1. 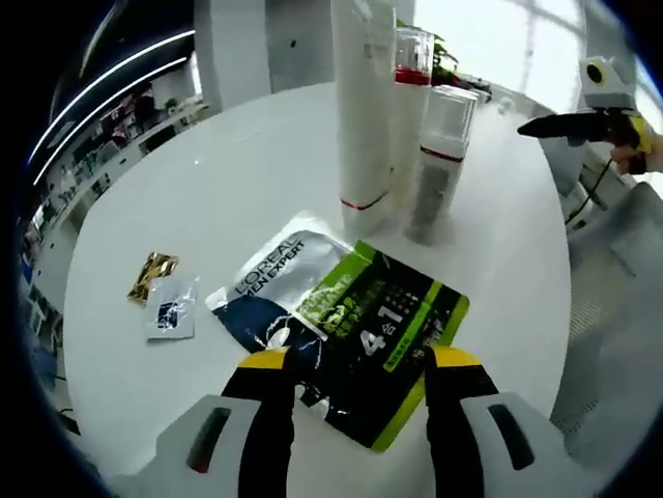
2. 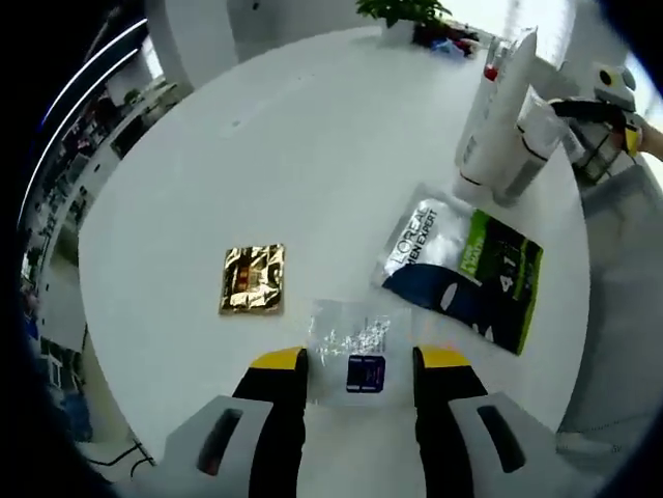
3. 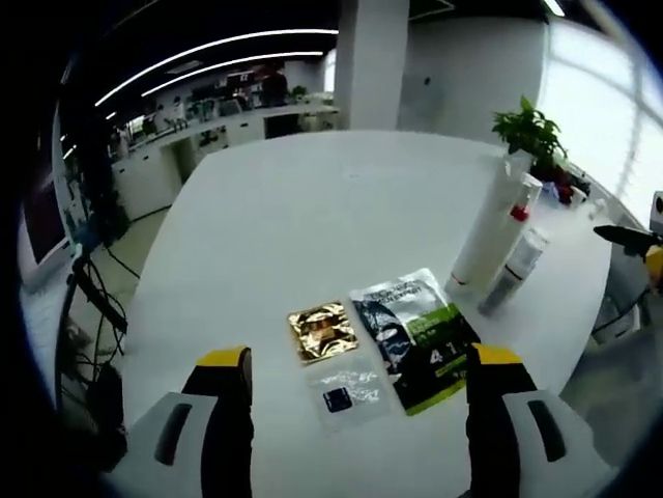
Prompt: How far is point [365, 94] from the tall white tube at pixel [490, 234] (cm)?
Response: 274.4cm.

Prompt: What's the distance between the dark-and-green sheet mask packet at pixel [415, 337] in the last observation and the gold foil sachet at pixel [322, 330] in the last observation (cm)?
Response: 10.0cm.

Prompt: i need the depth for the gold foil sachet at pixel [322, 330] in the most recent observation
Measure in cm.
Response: 22.7cm.

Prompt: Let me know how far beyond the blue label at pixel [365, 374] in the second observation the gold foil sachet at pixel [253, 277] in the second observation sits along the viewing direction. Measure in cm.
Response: 6.7cm.

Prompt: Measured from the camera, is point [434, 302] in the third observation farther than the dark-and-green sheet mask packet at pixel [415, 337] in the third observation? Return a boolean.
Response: True

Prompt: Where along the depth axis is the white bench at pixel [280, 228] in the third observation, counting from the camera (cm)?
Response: 35.3cm.

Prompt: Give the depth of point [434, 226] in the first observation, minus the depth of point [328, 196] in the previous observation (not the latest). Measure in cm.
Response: -5.0cm.

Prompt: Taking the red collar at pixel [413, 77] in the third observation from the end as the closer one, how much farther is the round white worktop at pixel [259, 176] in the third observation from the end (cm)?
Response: 14.1cm.

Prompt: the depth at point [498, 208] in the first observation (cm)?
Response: 21.7cm.

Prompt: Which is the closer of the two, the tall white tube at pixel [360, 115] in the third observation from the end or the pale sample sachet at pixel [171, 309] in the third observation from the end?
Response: The tall white tube.

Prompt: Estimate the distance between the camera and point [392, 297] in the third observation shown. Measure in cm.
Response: 25.9cm.

